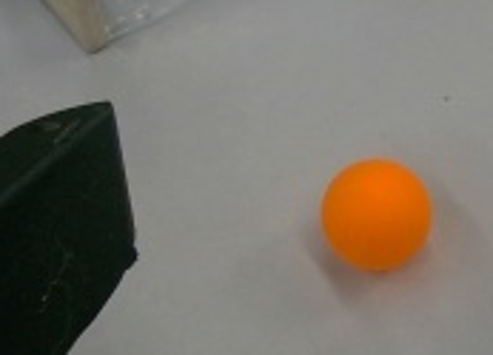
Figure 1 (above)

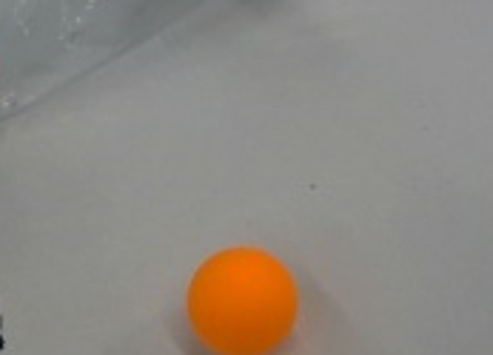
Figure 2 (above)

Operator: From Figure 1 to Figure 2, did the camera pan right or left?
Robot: right
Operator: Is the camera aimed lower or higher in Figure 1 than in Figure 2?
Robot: lower
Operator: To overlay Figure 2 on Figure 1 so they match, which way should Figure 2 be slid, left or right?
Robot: right
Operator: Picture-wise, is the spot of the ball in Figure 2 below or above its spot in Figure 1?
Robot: below
